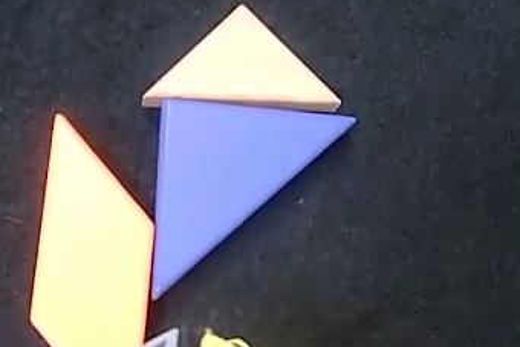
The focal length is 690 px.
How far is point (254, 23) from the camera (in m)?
0.17
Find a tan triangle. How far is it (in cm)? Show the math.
Pixel: (243, 66)
Endpoints: (241, 102), (244, 4)
Span in pixels = sqrt((244 - 241)**2 + (102 - 4)**2) = 98 px
Actual span ~ 2.4 cm
Depth = focal length * actual span / span in pixels = 690 * 2.4 / 98 = 16.9 cm
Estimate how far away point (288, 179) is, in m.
0.17
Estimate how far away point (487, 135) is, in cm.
18.3
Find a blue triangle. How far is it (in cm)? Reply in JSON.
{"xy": [221, 176], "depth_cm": 16.4}
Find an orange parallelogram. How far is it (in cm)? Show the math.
Pixel: (94, 254)
Endpoints: (39, 244), (150, 255)
Span in pixels = sqrt((150 - 39)**2 + (255 - 244)**2) = 112 px
Actual span ~ 2.6 cm
Depth = focal length * actual span / span in pixels = 690 * 2.6 / 112 = 16.0 cm
